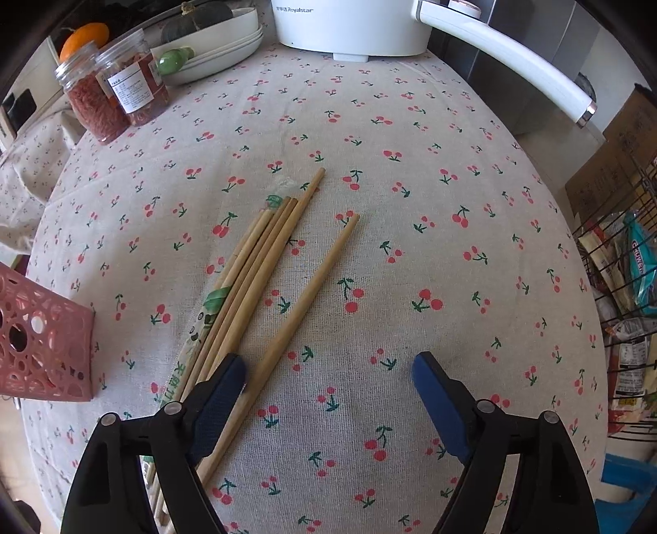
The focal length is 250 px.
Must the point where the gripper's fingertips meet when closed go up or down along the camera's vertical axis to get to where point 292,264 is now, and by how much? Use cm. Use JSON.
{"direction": "up", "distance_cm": 4.9}

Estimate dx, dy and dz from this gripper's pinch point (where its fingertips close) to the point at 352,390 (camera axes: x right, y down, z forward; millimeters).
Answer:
(9, 11, -17)

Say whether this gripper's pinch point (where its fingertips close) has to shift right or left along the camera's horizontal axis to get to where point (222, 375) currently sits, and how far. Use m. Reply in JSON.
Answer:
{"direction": "left", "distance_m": 0.045}

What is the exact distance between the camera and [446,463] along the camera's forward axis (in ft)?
0.322

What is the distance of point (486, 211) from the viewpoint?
0.146 m

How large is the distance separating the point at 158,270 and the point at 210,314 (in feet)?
0.179

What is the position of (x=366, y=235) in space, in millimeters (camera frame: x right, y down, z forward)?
(20, -30, 139)

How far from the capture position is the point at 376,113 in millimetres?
176

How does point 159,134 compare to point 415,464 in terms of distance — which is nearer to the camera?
point 415,464

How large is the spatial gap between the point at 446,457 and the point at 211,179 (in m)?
0.225

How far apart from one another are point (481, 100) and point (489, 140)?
0.328 ft

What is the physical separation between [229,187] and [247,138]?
0.171 feet

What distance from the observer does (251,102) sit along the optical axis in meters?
0.182

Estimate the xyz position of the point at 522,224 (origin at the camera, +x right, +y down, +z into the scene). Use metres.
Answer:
(0.143, -0.047, 0.143)

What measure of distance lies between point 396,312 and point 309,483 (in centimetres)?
9.8

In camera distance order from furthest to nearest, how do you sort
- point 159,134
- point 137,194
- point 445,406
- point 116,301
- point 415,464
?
point 159,134 > point 137,194 > point 116,301 > point 415,464 > point 445,406

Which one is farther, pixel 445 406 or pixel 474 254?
pixel 474 254

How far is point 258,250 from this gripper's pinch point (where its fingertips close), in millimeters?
70

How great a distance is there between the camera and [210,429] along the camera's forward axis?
0.237 ft

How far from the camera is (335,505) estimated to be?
93 millimetres

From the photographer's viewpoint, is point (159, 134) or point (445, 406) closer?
point (445, 406)

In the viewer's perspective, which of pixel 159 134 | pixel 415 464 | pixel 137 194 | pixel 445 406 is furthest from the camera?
pixel 159 134

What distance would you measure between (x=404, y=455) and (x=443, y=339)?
0.063 metres

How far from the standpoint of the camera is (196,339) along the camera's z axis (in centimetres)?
11.5

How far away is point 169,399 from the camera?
4.14 inches

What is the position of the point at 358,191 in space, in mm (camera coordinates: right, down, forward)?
(18, -61, 149)

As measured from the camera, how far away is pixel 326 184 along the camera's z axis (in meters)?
0.150
